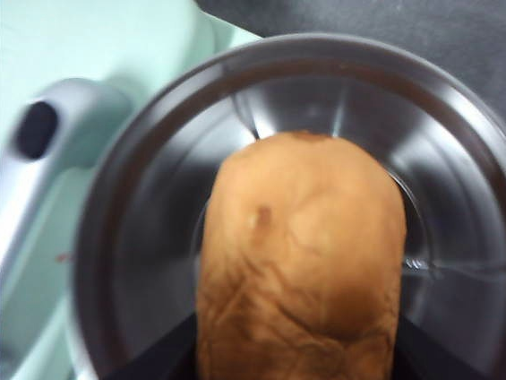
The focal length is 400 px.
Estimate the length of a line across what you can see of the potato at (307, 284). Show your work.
Physical size ≈ 4.4 cm
Endpoints: (198, 275), (399, 293)
Apparent size = √((399 - 198)² + (293 - 275)²) = 202 px
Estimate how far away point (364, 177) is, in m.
0.083
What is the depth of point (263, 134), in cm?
14.6
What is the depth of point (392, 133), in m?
0.139
